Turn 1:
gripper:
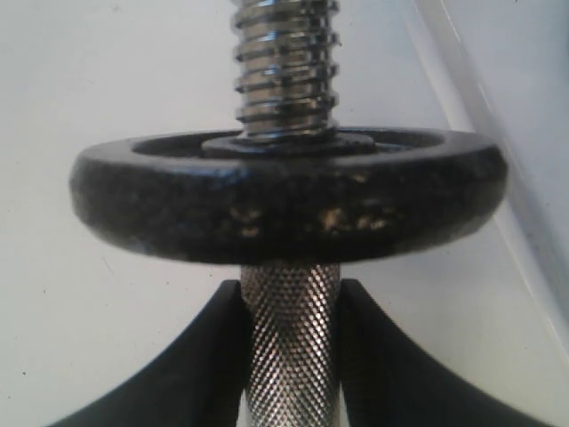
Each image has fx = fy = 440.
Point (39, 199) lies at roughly 22.4 cm from the camera.
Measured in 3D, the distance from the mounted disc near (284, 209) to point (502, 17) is 17.0 cm.
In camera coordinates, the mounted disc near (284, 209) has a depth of 5.9 cm.
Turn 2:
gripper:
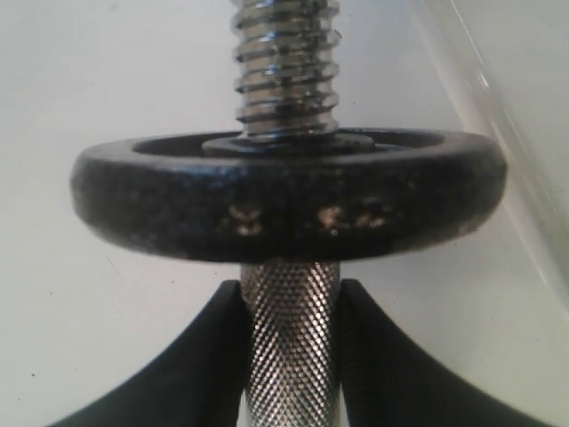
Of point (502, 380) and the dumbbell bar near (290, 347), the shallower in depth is the dumbbell bar near (290, 347).
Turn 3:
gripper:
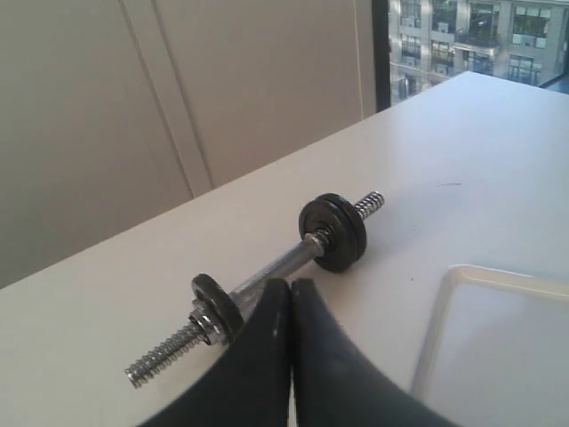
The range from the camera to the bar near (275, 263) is 48.3 cm.
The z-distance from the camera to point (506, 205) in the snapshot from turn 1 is 17.5 cm.
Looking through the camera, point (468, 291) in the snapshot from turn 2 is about 17.6 cm away.
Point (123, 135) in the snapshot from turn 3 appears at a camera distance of 78.0 cm.
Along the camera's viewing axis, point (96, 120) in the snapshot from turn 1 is 22.1 cm out.
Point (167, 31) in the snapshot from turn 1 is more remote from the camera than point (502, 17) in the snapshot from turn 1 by 3.3 cm.
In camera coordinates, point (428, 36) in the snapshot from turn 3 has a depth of 290.7 cm.
